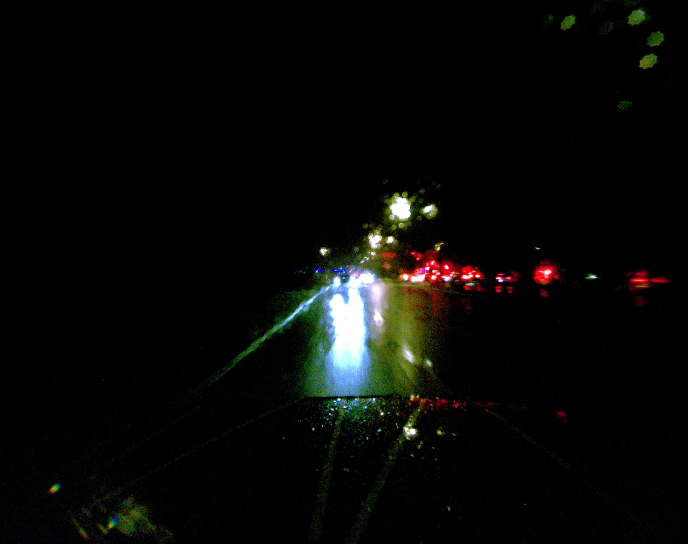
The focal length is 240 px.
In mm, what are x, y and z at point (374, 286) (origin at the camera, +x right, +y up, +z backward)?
(4119, -1629, -33984)

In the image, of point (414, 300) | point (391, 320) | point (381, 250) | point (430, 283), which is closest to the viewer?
point (391, 320)

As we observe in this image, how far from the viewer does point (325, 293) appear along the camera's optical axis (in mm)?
21584

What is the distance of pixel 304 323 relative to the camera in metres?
8.52

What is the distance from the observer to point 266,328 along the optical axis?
22.7ft

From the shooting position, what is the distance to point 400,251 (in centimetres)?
5248

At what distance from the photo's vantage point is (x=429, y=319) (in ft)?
28.5

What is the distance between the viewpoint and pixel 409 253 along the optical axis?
6214 cm

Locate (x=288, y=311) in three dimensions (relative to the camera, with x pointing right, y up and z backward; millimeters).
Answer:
(-2341, -1515, -9868)

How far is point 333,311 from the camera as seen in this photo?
11191mm

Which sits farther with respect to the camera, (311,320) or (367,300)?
(367,300)

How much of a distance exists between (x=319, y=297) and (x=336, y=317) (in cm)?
892

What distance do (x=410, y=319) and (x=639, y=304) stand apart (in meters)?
11.4

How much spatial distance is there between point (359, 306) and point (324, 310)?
2054 mm

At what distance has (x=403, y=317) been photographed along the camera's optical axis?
9.31 metres

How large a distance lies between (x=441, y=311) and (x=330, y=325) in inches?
200

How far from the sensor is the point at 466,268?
56.3 m

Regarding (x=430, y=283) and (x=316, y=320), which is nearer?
(x=316, y=320)

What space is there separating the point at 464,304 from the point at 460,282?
1853cm

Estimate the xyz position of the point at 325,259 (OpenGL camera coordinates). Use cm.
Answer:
(-527, 381, -6284)

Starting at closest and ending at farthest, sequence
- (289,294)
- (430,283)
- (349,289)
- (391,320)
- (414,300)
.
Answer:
1. (391,320)
2. (414,300)
3. (289,294)
4. (349,289)
5. (430,283)

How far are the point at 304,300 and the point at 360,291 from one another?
10777mm

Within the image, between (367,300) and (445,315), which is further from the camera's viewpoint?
(367,300)
